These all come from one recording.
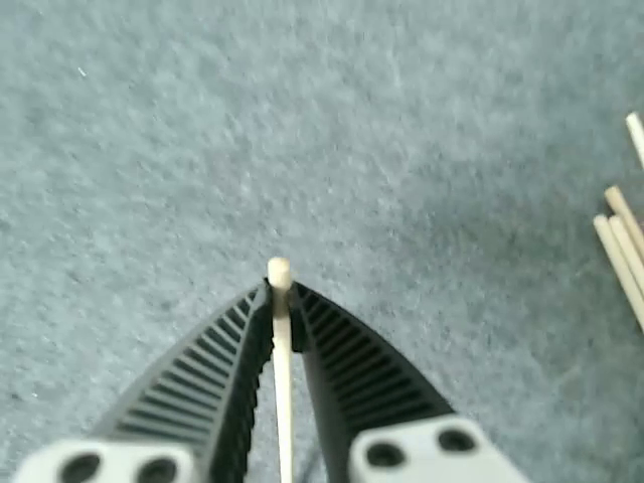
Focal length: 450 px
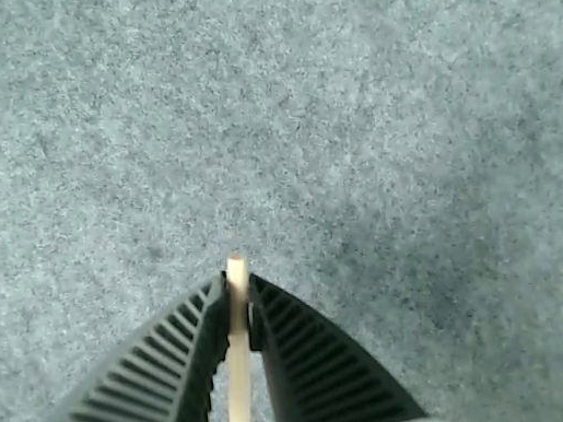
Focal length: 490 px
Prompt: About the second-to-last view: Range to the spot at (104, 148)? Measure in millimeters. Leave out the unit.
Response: 259

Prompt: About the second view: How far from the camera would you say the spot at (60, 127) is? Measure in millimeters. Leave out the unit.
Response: 192

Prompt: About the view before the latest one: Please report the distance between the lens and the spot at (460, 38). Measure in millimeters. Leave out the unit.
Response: 228

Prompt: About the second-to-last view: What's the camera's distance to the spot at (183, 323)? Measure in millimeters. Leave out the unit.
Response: 250

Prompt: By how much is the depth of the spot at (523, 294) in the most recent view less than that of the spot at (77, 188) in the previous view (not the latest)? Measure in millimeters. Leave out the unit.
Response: 61

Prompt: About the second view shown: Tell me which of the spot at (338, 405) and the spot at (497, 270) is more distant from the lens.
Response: spot at (497, 270)

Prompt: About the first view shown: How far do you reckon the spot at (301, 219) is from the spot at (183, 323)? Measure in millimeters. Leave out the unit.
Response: 87

